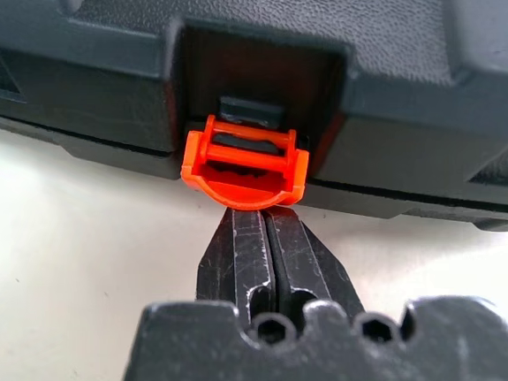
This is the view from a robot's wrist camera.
Tell me the width of the orange latch in the real world.
Looks like 2.6 centimeters.

From this vantage point, how far off is the orange latch?
The camera is 8.3 centimeters from the orange latch.

